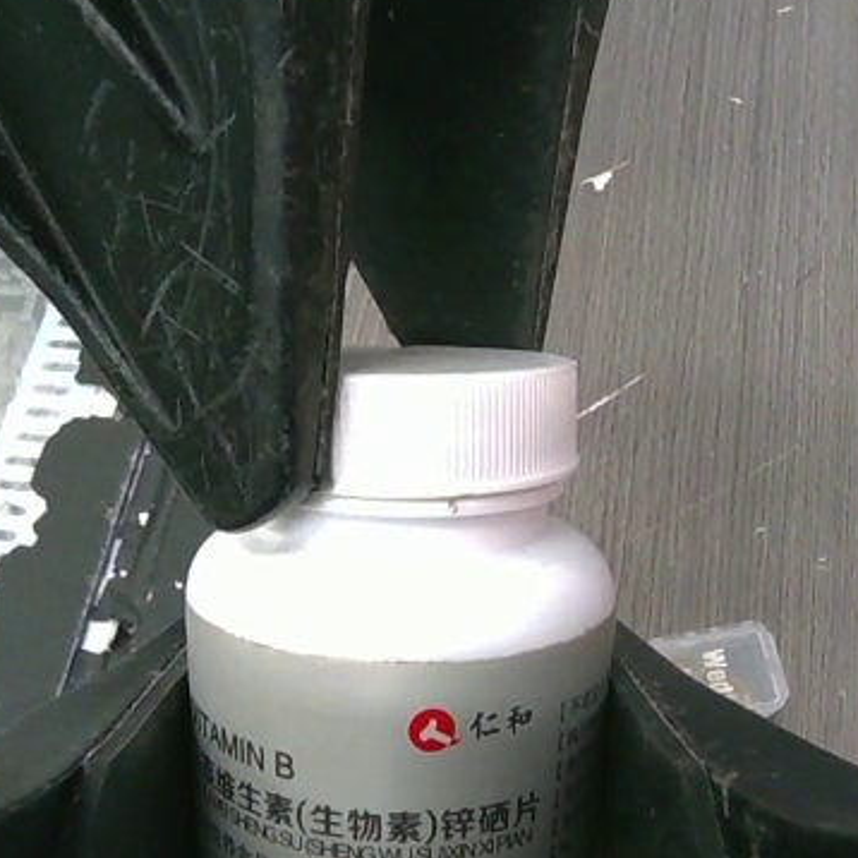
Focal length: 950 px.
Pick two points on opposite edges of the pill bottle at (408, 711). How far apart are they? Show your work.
Actual span: about 4.4 cm
Edge pixels: (195, 711), (600, 711)
Apparent span = 600 - 195 = 405 px
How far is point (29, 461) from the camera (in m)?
0.384
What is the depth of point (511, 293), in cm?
12.0
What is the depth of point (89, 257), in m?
0.089
